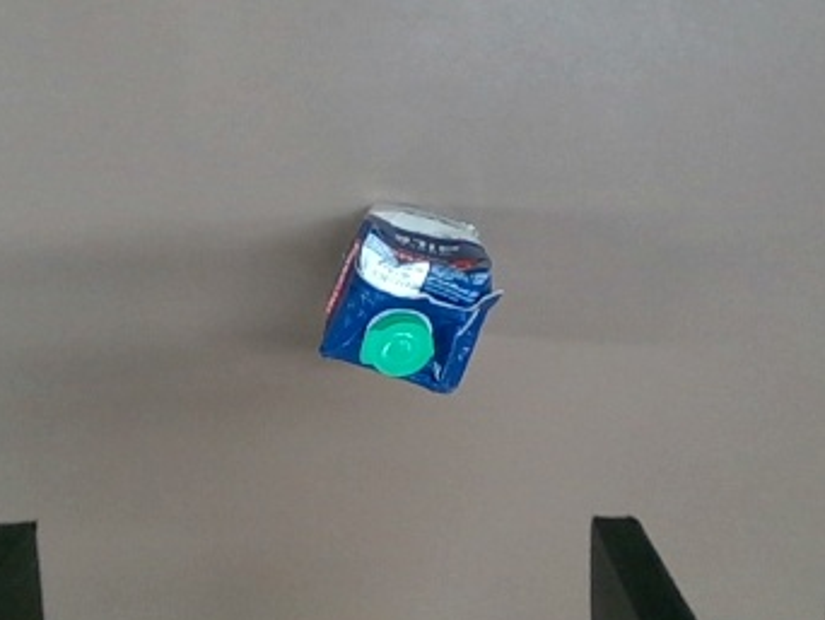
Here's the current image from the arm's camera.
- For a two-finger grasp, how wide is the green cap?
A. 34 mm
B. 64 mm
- A
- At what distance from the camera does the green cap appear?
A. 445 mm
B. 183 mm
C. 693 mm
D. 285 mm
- A
